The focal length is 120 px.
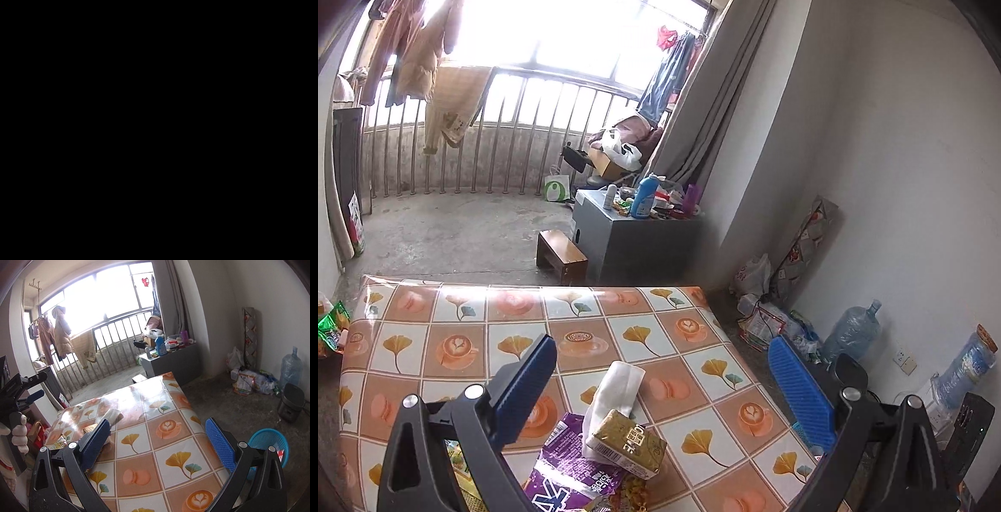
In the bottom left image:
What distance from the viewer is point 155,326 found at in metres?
1.50

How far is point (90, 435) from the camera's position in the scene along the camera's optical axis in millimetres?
82

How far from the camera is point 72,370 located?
2023 mm

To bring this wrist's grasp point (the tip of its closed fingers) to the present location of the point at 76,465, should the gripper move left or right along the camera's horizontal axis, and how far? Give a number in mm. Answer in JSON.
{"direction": "left", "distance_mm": 49}

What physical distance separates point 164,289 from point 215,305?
1.975 feet

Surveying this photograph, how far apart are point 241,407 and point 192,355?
73.5 cm

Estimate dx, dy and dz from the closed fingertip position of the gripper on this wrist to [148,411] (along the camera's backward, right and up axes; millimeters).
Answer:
(-233, -32, -38)

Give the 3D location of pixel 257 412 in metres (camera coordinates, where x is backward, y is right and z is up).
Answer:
(-0.695, 0.785, -0.204)

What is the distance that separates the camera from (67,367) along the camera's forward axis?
1.96m

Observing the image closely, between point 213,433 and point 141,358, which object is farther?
point 141,358

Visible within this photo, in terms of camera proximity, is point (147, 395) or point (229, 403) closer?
point (147, 395)

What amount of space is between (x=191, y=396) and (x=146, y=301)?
7.348ft

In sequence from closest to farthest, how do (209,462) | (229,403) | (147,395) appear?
(209,462), (147,395), (229,403)

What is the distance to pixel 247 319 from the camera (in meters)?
0.83

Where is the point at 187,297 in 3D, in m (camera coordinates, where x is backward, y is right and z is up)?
(-1.047, 0.324, 1.019)

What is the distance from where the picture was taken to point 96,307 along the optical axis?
1794mm

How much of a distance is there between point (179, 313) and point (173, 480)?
4.982 ft

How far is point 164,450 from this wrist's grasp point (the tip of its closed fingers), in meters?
0.15

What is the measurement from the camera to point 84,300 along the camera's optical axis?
5.276ft

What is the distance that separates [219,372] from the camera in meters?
1.30

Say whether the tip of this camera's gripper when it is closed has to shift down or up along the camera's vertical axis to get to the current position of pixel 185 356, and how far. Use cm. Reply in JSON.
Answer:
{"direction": "up", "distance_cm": 35.2}

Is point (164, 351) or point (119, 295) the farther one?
point (119, 295)

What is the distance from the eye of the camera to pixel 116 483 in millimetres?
179

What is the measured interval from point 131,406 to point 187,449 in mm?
255

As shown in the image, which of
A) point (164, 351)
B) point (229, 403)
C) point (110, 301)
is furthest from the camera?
point (110, 301)

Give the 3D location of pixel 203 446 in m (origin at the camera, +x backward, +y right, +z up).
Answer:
(-0.219, 0.097, -0.127)

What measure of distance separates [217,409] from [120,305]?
2.51 m
